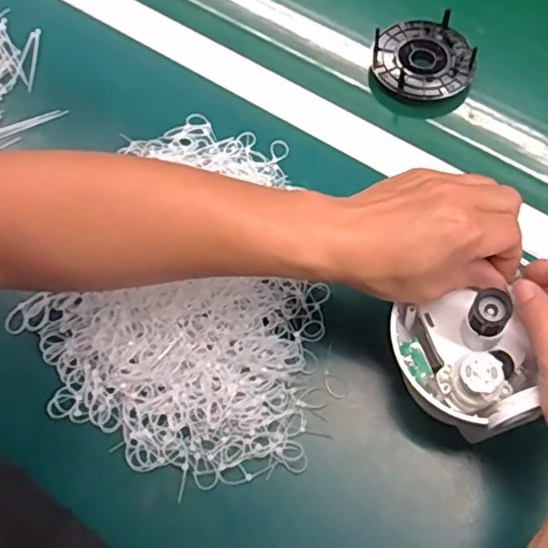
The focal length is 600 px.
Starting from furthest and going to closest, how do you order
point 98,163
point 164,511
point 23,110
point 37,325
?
point 23,110, point 37,325, point 164,511, point 98,163

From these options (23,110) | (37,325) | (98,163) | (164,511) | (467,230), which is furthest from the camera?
(23,110)

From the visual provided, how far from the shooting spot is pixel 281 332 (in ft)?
1.492

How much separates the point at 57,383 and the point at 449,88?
1.357ft

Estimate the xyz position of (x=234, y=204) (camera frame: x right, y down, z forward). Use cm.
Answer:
(-2.2, -4.2, 36.1)

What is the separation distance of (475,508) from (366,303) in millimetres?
165

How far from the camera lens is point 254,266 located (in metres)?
0.359

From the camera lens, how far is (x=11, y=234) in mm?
357

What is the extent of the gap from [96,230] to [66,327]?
0.474 feet

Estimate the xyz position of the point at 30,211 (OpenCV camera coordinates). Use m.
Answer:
(-0.131, -0.036, 0.352)

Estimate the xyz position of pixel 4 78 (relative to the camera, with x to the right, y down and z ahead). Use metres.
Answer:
(-0.248, -0.186, 0.587)

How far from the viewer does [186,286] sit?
0.450 m

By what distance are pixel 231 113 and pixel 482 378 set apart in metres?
0.337

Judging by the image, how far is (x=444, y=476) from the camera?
412mm

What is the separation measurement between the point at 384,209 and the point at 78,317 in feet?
0.817

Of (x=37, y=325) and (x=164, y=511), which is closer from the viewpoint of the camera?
(x=164, y=511)

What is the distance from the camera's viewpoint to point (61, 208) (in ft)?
1.154

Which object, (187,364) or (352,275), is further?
(187,364)

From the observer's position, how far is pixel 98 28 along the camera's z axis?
61.2 centimetres

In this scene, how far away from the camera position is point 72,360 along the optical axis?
18.36 inches

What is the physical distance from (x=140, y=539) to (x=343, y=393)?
159 mm

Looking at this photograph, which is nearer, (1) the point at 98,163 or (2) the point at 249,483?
(1) the point at 98,163

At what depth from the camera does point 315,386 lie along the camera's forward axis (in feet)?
1.462
